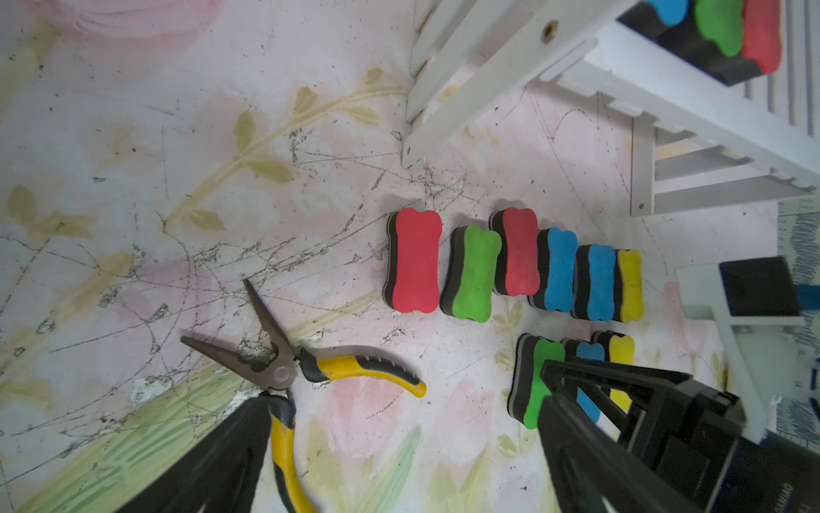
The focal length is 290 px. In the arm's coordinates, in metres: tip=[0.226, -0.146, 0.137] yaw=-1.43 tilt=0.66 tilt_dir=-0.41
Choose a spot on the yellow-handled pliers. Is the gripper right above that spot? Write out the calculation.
Yellow-handled pliers: pixel (271, 376)
Where the gripper would land: (341, 338)
Offset right in the image ≈ -0.045 m
Offset up in the image ≈ -0.016 m
Image right, in the arm's axes = (cos(yaw), sin(yaw)) = (cos(-1.43), sin(-1.43)) = (0.140, -0.990)
Image up, in the arm's axes = (-sin(yaw), cos(yaw)) = (0.990, 0.140)
Move = offset right × image right + offset up × image up = -0.045 × (0.140, -0.990) + (-0.016) × (0.990, 0.140) = (-0.022, 0.042) m
Target = tip + move = (0.226, -0.146) + (-0.022, 0.042) = (0.204, -0.104) m
Distance to move = √((-0.022)² + 0.042²) = 0.047 m
Lined up (within 0.02 m)? 0.047 ≥ 0.02, so no
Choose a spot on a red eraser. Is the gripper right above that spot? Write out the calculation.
Red eraser: pixel (414, 228)
Where the gripper would land: (341, 338)
Offset right in the image ≈ 0.048 m
Offset up in the image ≈ 0.074 m
Image right, in the arm's axes = (cos(yaw), sin(yaw)) = (cos(-1.43), sin(-1.43)) = (0.140, -0.990)
Image up, in the arm's axes = (-sin(yaw), cos(yaw)) = (0.990, 0.140)
Move = offset right × image right + offset up × image up = 0.048 × (0.140, -0.990) + 0.074 × (0.990, 0.140) = (0.080, -0.037) m
Target = tip + move = (0.226, -0.146) + (0.080, -0.037) = (0.306, -0.183) m
Distance to move = √(0.080² + (-0.037)²) = 0.088 m
Lined up (within 0.02 m)? 0.088 ≥ 0.02, so no
